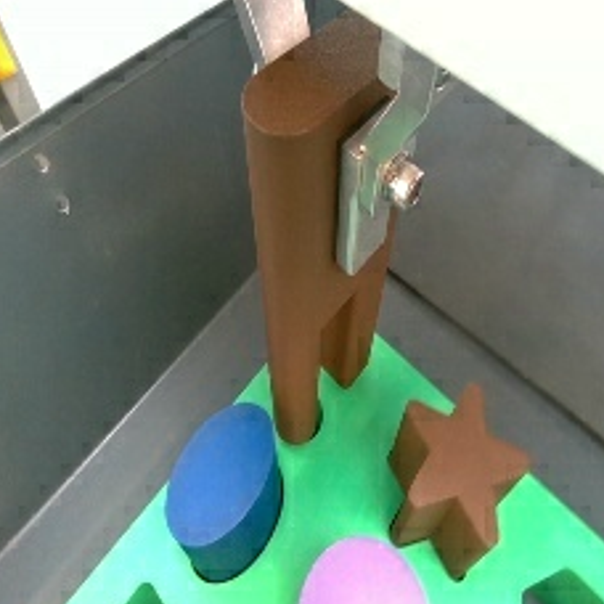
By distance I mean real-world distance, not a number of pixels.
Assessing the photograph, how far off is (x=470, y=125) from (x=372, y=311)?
0.564 feet

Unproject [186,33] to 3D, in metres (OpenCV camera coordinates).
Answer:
(-0.071, -0.125, 0.253)

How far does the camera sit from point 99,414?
0.906 ft

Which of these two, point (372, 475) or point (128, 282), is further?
point (128, 282)

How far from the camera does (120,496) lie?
266mm

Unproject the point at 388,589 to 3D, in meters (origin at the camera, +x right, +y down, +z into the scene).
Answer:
(0.032, 0.079, 0.152)

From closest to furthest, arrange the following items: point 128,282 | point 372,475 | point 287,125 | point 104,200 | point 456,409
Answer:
point 287,125, point 456,409, point 372,475, point 104,200, point 128,282

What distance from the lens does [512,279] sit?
297 mm

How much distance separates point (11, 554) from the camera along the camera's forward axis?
25.1 cm

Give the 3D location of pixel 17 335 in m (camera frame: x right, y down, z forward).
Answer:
(-0.157, 0.014, 0.228)

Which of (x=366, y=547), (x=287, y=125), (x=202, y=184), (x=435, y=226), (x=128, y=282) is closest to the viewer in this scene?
(x=287, y=125)

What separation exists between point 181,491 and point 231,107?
201 millimetres

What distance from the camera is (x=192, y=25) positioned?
25.4 cm

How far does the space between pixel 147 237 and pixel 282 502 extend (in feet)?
0.500

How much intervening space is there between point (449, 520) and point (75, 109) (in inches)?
9.55

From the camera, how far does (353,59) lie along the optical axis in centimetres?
11.2

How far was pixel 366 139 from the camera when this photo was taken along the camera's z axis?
108 millimetres

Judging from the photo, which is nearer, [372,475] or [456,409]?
[456,409]

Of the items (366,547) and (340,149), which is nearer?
(340,149)

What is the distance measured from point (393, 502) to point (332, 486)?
0.032 metres

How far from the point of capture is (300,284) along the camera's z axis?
5.33 inches

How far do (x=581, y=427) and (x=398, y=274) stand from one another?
0.153 meters

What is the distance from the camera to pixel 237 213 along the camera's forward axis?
32.0 cm
